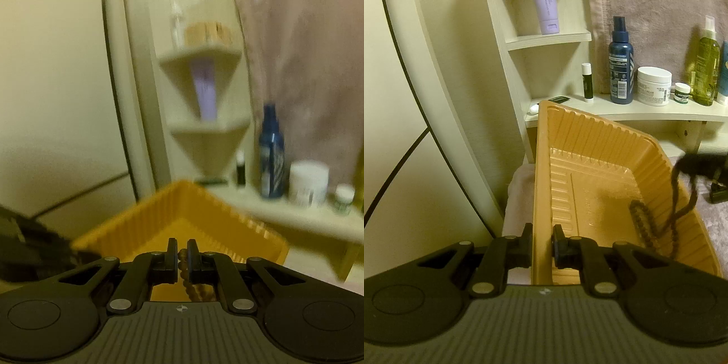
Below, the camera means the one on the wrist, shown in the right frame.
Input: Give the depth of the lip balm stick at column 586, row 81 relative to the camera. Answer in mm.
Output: 316 mm
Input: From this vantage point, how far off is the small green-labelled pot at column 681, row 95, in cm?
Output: 30.1 cm
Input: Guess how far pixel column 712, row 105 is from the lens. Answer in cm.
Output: 30.1 cm
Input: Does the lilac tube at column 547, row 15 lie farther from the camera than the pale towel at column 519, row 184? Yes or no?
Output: no
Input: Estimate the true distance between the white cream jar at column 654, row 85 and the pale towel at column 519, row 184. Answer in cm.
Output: 28.7 cm
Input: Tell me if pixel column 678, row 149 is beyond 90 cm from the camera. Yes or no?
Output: no
